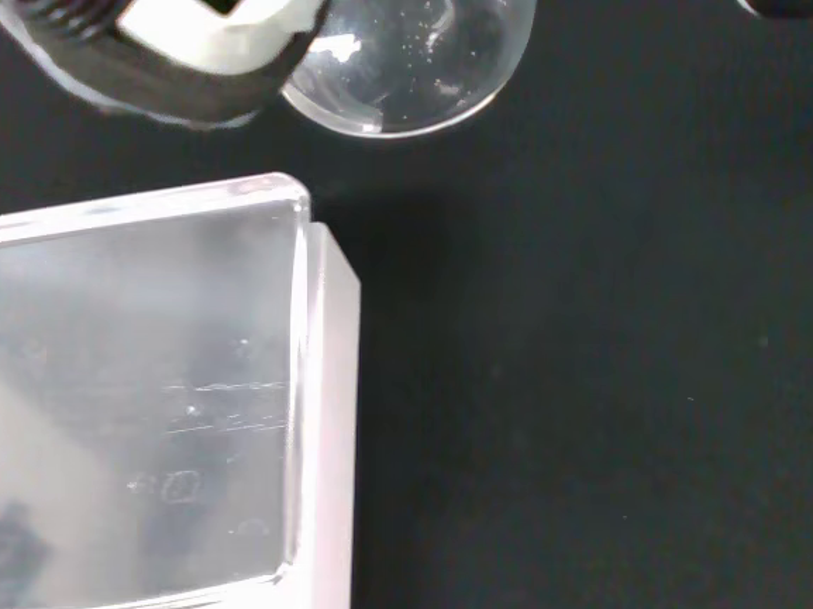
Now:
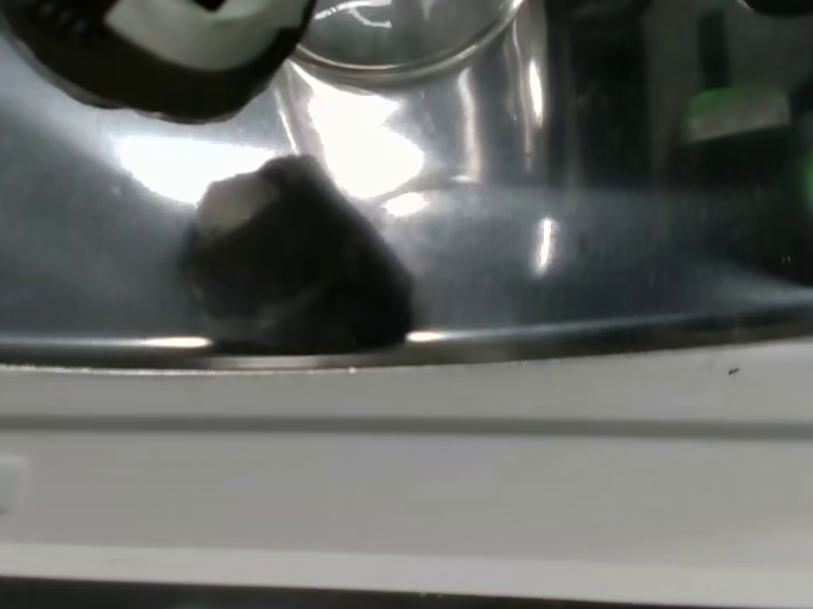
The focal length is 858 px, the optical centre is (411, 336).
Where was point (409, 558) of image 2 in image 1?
out of view
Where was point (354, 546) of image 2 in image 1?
out of view
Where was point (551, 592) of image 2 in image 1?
out of view
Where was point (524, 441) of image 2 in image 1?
out of view
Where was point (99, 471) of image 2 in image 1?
out of view
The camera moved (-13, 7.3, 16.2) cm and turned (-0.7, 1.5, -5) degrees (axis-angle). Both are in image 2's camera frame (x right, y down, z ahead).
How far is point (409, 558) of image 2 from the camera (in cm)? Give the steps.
In image 1: out of view, so can't triangulate
Estimated depth ~ 11.8 cm
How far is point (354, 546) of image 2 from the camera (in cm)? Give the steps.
In image 1: out of view, so can't triangulate
Estimated depth ~ 11.9 cm
